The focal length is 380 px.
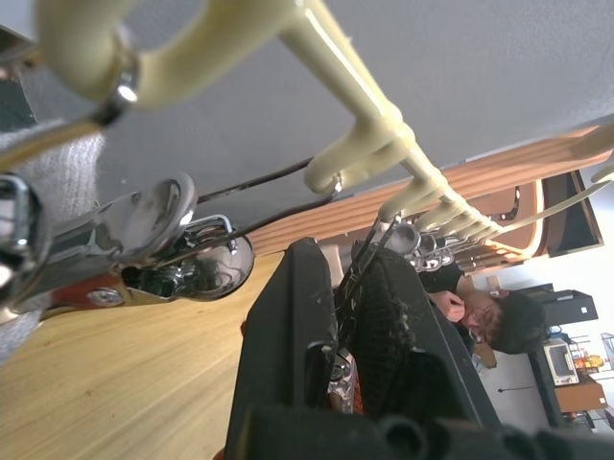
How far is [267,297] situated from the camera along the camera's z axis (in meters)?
0.073

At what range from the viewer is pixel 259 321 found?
0.068 m

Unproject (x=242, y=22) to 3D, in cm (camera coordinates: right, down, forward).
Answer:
(-0.9, -3.0, 5.3)

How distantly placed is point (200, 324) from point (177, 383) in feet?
0.234

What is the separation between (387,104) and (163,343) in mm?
333

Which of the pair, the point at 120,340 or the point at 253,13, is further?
the point at 120,340

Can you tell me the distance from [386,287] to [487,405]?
1.03 inches

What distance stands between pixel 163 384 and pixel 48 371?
0.105 metres

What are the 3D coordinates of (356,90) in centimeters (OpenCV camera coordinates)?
(0.9, -2.4, 6.5)

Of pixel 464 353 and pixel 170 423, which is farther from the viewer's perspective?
pixel 170 423

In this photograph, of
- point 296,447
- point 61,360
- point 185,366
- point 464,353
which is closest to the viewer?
point 296,447

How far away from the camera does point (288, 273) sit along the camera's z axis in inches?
3.10

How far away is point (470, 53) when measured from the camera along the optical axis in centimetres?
44.4

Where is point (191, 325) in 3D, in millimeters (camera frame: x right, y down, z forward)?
(-118, 97, 391)

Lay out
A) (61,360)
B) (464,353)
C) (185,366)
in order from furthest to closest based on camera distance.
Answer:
(185,366) > (61,360) > (464,353)

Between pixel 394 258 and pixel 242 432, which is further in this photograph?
pixel 394 258

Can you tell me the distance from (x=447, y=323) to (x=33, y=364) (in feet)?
0.875

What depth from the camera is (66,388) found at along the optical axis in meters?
0.252

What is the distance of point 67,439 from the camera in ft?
0.794

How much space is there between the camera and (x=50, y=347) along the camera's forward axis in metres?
0.251

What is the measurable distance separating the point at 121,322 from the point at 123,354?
1.01 inches

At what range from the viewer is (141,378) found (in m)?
0.311

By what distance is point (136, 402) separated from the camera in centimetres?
29.8
